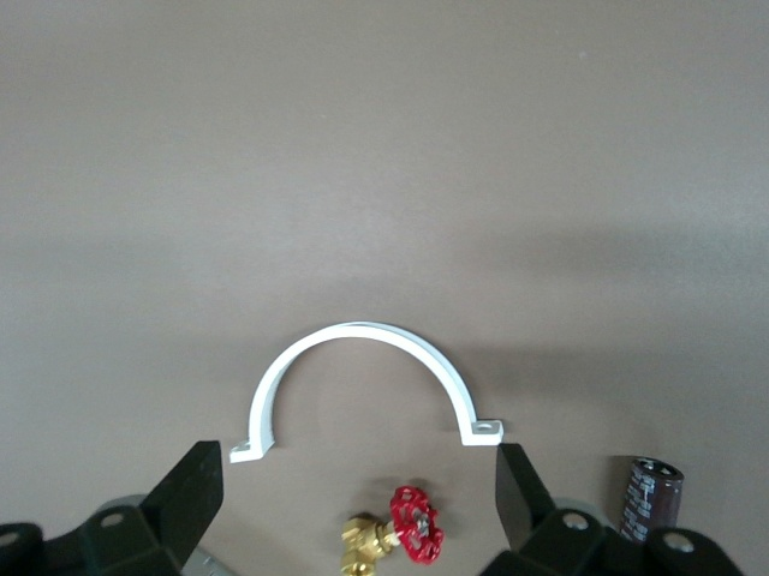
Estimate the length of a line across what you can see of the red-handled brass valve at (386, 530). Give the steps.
True size: about 7.0 cm
Edge pixels: (342, 540), (434, 521)
Size in the image = sqrt((434 - 342)^2 + (540 - 521)^2) = 94 px
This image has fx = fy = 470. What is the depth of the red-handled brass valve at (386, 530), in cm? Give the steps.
Distance from the camera = focal length * true size / size in the image = 470 * 7.0 / 94 = 35.0 cm
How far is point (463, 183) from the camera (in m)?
0.320
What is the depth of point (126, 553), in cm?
9.1
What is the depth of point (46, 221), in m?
0.378
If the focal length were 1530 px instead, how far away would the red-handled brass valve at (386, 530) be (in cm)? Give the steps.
Distance from the camera = focal length * true size / size in the image = 1530 * 7.0 / 94 = 113.9 cm
